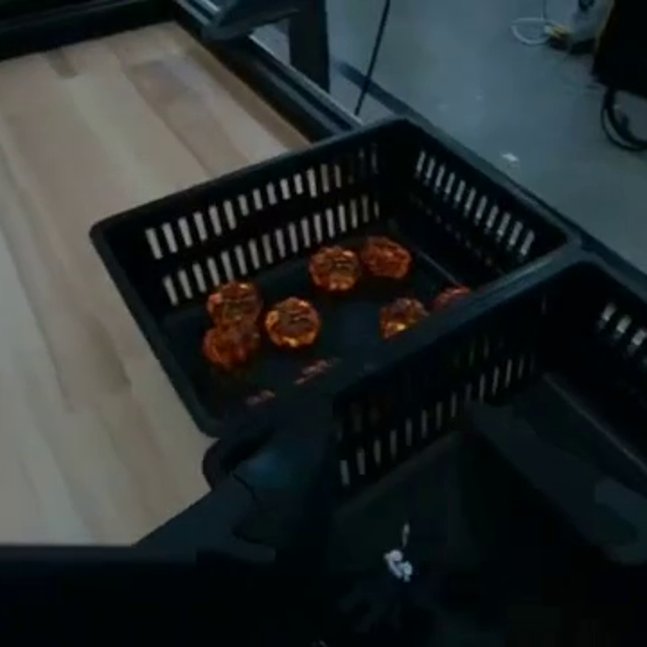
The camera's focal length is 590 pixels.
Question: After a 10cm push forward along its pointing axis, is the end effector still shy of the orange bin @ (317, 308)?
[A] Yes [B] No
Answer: A

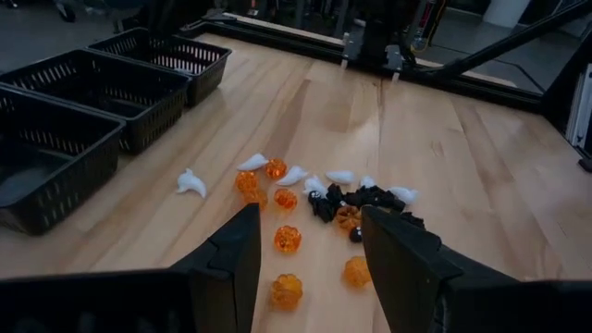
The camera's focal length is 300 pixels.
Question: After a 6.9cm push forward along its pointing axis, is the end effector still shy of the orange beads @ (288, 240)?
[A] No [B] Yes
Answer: B

